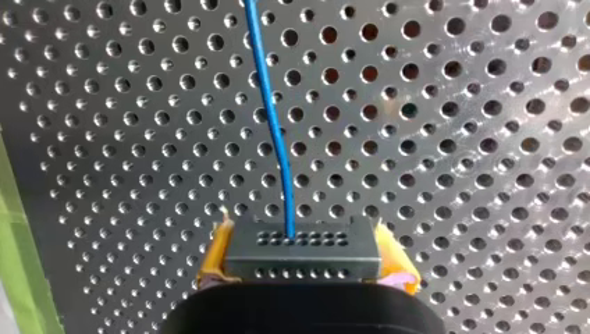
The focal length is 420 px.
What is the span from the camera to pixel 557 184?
223mm

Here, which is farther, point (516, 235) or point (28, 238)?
point (28, 238)

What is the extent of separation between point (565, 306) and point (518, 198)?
3.16 inches

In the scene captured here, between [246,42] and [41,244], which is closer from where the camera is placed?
[246,42]

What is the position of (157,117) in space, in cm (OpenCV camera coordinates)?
(-8.2, -3.6, 24.8)

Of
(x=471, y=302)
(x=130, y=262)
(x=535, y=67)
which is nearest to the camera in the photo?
(x=535, y=67)

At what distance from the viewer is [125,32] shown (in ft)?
0.756

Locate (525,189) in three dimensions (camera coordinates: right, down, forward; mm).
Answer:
(123, 6, 227)

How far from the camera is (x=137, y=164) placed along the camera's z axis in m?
0.263

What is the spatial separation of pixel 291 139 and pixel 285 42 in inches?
2.07

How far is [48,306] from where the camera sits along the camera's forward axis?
332 millimetres

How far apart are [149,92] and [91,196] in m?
0.089

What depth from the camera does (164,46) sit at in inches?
9.00

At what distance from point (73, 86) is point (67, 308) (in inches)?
7.15

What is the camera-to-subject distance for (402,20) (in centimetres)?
20.3

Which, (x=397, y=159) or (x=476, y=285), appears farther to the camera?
(x=476, y=285)

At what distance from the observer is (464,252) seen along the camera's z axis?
248mm

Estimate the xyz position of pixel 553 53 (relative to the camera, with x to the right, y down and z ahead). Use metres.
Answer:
(0.120, -0.059, 0.197)

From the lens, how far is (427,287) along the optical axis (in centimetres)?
26.2

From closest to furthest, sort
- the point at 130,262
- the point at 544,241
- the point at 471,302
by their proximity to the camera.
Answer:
the point at 544,241 < the point at 471,302 < the point at 130,262

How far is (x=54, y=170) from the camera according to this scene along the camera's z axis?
27.6cm

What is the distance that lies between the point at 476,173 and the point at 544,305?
0.100m

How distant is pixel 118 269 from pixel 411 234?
20.5 centimetres
